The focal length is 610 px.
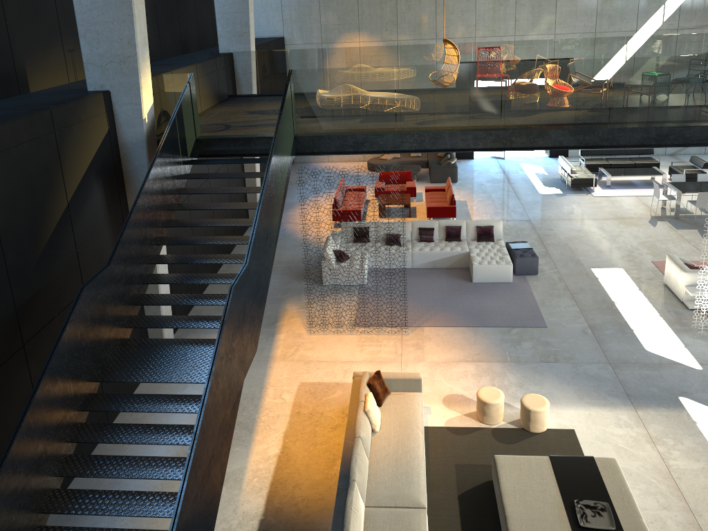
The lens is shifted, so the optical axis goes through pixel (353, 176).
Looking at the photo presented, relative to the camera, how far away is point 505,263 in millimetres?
13158

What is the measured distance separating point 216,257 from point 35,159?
2.69m

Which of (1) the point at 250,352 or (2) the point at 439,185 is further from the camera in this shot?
(2) the point at 439,185

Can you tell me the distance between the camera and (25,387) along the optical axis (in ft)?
23.6

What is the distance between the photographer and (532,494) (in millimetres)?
7064

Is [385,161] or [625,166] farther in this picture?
[385,161]

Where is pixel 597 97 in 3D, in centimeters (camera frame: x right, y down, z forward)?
(531, -173, 1325)

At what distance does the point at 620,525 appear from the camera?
260 inches

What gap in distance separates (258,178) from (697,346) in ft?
36.7

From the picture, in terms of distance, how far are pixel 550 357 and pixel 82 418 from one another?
7.34 meters

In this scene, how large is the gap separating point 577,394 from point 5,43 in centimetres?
1013

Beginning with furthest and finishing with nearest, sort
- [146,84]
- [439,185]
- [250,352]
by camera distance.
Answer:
[439,185] → [146,84] → [250,352]

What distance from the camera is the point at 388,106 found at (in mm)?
17201

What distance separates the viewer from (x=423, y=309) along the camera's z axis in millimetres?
12174

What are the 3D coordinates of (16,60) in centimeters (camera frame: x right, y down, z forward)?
(-510, -176, 919)

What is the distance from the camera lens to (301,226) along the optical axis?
671 inches

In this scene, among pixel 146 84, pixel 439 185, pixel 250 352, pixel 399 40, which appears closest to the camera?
pixel 250 352

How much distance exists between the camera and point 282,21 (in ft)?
73.4

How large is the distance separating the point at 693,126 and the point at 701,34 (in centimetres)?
1801

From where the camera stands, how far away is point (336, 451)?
27.7 ft

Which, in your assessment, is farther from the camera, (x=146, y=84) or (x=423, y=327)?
(x=423, y=327)

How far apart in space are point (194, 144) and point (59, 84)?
97.1 inches

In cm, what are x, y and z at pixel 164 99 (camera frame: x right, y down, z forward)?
(-692, -281, 2212)
